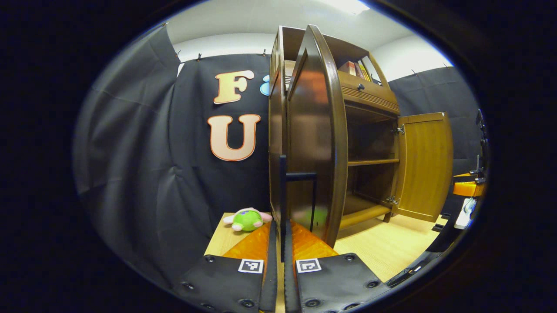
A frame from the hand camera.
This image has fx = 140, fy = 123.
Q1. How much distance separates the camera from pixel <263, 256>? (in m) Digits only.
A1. 0.071

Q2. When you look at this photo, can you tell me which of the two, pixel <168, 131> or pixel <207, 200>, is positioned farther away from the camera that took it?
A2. pixel <207, 200>

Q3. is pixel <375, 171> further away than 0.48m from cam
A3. Yes.

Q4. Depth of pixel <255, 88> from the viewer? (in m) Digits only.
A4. 0.807

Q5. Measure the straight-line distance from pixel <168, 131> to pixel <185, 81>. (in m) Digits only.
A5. 0.454

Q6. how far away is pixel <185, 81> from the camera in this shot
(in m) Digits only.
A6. 0.711

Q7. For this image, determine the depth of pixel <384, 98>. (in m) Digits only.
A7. 0.425

